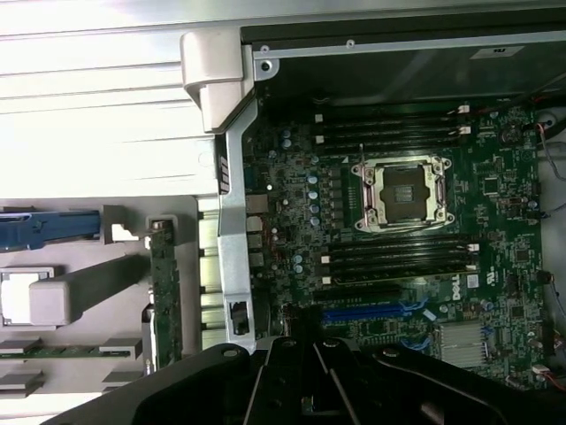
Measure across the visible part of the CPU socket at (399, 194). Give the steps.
Actual size ≈ 8.4 cm
Endpoints: (362, 197), (445, 191)
Size in pixels = √((445 - 362)² + (197 - 191)²) = 83 px
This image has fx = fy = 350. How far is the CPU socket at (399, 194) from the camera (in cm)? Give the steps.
Distance from the camera = focal length · actual size / size in pixels = 350 · 8.4 / 83 = 35.4 cm
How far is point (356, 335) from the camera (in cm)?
35.5
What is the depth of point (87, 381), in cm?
36.6
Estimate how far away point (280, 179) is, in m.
0.349
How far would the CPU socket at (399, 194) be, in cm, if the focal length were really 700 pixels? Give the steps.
Distance from the camera = focal length · actual size / size in pixels = 700 · 8.4 / 83 = 70.8 cm
